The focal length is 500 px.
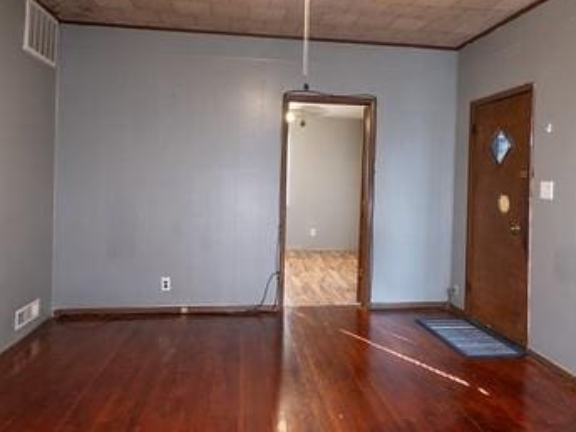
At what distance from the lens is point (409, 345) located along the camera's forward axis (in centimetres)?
386

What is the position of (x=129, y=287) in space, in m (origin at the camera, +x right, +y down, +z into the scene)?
(-1.40, 0.62, 4.62)

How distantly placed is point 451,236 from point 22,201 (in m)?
3.74

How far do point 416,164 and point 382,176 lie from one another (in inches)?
14.1

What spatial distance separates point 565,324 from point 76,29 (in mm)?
4469

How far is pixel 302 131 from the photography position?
28.4 ft

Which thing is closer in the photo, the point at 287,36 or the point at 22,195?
the point at 22,195

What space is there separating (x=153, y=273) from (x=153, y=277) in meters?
0.03

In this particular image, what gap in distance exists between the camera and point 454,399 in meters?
2.94

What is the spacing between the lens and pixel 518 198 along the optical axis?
3.75m

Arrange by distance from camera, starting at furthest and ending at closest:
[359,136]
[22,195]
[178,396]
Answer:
[359,136] > [22,195] > [178,396]

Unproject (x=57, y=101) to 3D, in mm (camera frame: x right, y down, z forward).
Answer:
(-1990, -1005, 4404)

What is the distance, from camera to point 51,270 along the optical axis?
177 inches

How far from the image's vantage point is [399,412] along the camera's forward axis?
2.77 metres

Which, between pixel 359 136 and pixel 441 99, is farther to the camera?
pixel 359 136

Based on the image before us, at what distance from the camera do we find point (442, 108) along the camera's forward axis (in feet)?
15.7

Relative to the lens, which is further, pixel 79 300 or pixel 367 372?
pixel 79 300

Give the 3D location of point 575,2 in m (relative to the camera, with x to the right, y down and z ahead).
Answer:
(1.86, -1.38, 3.05)

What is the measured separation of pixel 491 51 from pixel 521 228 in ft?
5.14

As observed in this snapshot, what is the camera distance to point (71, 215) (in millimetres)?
4519

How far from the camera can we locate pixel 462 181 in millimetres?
4682

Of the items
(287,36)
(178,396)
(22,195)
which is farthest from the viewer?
(287,36)

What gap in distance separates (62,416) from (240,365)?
3.58 ft
